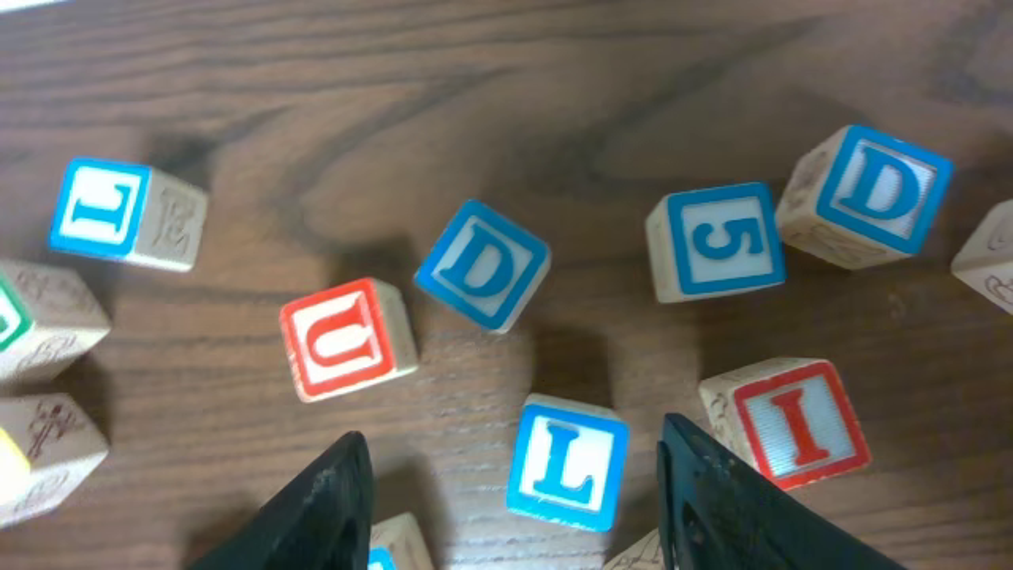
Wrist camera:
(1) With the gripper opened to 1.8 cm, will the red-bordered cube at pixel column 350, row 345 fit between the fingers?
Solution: no
